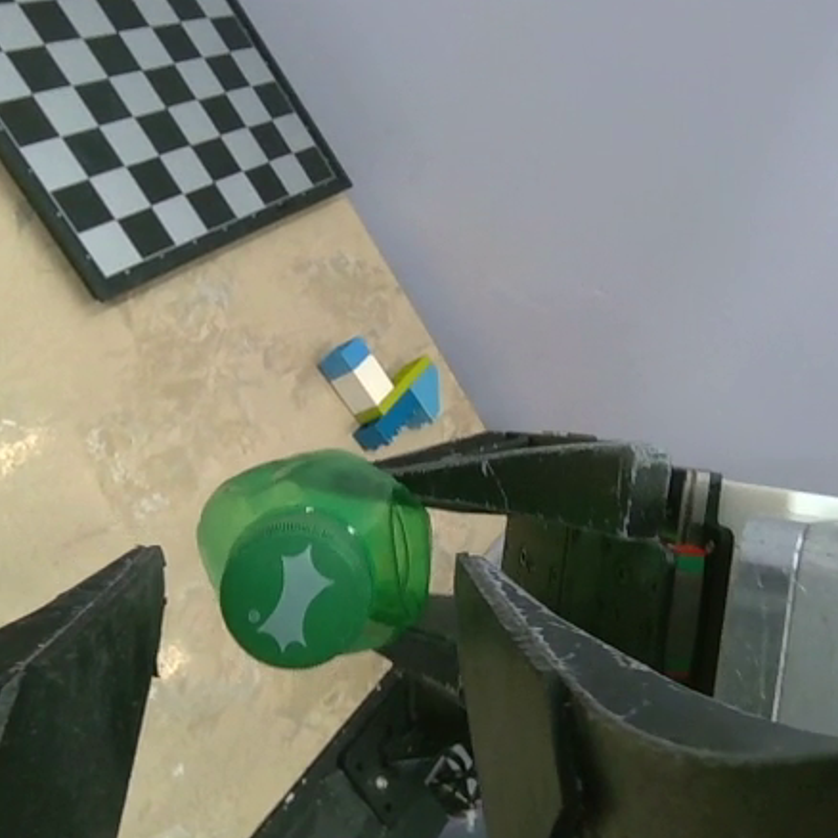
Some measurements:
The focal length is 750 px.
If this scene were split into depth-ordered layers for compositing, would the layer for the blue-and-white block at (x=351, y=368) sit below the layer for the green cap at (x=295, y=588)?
Yes
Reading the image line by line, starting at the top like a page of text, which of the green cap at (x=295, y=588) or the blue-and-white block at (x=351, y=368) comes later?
The green cap
